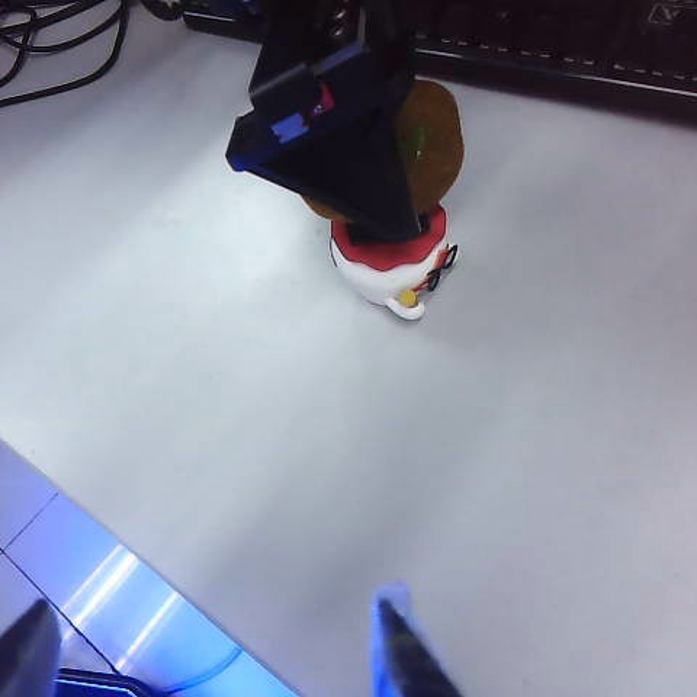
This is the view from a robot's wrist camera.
1. Tool tip moves 40 centimetres along its heading. Still short of the kiwi at (x=445, y=134) afterwards?
No.
2. how much left or right till im lined up with the kiwi at (x=445, y=134)
(Unit: cm) Use signs: + is right.
6.9
3. How far does the hand have to reach forward to get level with the doll at (x=391, y=275), in cm?
20.4
